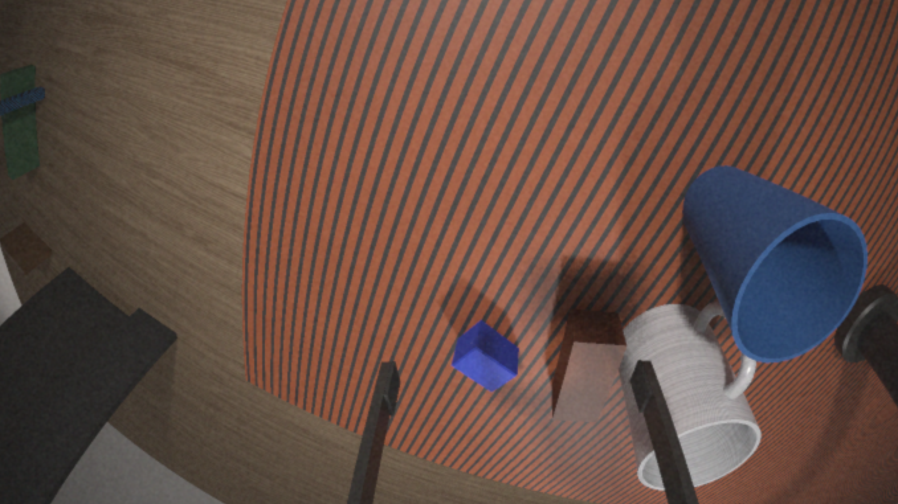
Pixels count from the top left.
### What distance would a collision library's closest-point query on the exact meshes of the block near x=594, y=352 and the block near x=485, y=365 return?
About 3.5 centimetres

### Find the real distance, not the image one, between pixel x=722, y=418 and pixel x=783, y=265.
About 10.3 centimetres

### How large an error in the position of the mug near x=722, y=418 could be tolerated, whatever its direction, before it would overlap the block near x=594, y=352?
About 0.7 centimetres

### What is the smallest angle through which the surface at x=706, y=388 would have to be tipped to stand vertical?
About 0°

